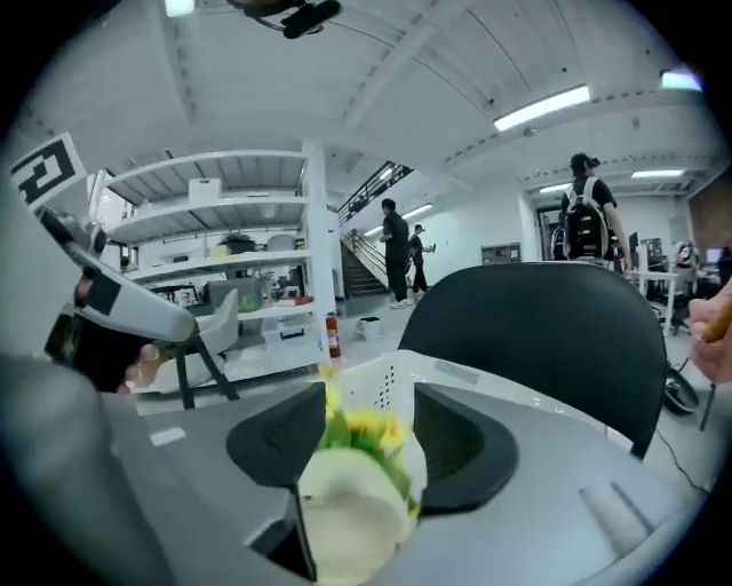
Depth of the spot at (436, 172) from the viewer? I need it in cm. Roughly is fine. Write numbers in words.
Two hundred sixty centimetres
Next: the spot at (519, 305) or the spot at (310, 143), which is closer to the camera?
The spot at (519, 305)
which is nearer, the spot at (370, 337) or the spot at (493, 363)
The spot at (493, 363)
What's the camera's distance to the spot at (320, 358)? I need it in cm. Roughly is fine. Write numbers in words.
One hundred thirty-four centimetres
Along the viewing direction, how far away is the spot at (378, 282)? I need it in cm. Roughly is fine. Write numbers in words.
Four hundred ninety-six centimetres
